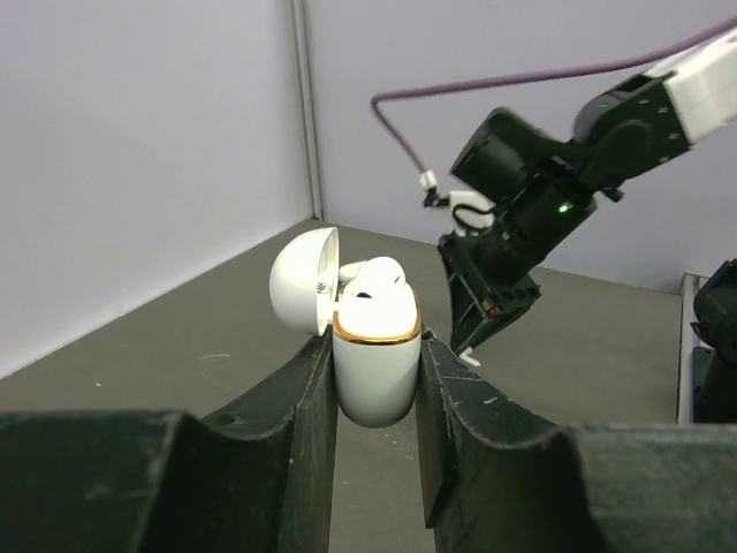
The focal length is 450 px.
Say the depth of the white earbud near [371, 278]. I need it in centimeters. 12.0 centimeters.
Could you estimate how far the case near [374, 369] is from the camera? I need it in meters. 0.107 meters.
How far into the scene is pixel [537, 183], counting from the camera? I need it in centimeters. 37.7 centimeters.
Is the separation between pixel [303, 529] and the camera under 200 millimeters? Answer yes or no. Yes.
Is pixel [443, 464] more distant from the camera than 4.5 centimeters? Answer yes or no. Yes.
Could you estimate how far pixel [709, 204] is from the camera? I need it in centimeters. 64.9 centimeters.
